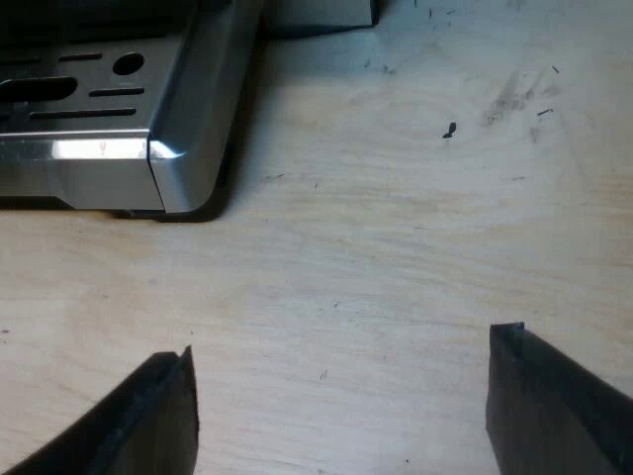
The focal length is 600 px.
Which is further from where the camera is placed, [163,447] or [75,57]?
[75,57]

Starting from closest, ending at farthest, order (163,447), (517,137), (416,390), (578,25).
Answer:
(163,447) → (416,390) → (517,137) → (578,25)

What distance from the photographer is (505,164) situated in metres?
0.340

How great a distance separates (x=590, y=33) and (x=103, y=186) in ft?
1.024

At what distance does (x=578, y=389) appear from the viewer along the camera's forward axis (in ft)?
0.283

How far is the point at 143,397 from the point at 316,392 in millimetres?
198

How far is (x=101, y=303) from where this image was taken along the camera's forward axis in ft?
1.096

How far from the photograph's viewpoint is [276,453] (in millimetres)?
272

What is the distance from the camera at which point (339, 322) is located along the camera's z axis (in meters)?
0.303

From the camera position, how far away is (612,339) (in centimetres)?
27.6

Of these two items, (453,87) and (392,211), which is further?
(453,87)

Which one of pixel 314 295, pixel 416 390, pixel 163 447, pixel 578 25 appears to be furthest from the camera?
pixel 578 25

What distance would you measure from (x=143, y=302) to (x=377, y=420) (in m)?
0.143

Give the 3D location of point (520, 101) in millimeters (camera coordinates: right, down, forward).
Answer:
(117, -88, 364)

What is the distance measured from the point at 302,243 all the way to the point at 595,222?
0.501ft

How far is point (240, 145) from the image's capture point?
1.256 ft

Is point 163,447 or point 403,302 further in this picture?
point 403,302

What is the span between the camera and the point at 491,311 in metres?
0.293

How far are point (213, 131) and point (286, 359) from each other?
13.5 cm

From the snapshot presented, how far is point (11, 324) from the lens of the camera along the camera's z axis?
13.24 inches

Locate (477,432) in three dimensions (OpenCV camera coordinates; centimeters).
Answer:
(6.6, 8.0, 26.3)

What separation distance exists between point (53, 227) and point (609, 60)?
1.157 ft

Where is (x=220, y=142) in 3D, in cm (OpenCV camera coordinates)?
(-6.1, -6.1, 34.8)
